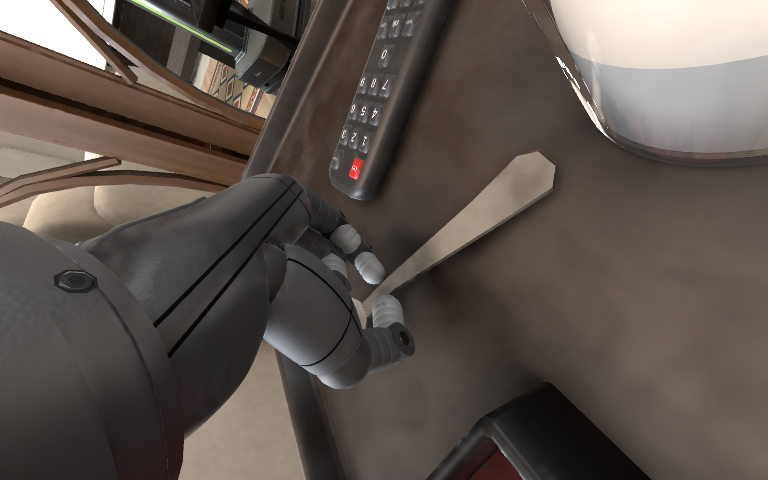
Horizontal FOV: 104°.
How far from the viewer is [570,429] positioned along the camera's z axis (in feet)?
0.290

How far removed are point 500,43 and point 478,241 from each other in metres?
0.094

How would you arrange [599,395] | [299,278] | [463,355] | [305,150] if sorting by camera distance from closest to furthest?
[299,278], [599,395], [463,355], [305,150]

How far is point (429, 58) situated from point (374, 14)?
3.51 inches

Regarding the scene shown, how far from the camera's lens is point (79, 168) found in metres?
0.473

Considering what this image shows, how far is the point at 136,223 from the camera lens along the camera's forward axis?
63mm

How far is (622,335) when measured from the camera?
96 millimetres

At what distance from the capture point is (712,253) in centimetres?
8.5

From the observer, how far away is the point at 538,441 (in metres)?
0.077

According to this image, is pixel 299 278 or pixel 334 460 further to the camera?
pixel 334 460

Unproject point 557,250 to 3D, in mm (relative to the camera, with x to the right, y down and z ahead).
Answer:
(65, 4, 113)

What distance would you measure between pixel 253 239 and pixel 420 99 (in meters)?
0.141

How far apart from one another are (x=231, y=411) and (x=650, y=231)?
27.14 inches

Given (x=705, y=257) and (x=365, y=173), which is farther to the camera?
(x=365, y=173)

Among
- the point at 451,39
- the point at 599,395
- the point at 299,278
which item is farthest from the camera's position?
the point at 451,39

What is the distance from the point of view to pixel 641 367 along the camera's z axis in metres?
0.092

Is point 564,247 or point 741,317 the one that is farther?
point 564,247

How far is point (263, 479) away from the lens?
0.523m

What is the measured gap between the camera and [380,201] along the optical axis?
18.8 centimetres

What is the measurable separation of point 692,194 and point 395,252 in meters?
0.121

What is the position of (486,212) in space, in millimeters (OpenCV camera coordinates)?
(43, -12, 126)

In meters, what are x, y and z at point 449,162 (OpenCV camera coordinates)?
(0.034, -0.040, 0.154)
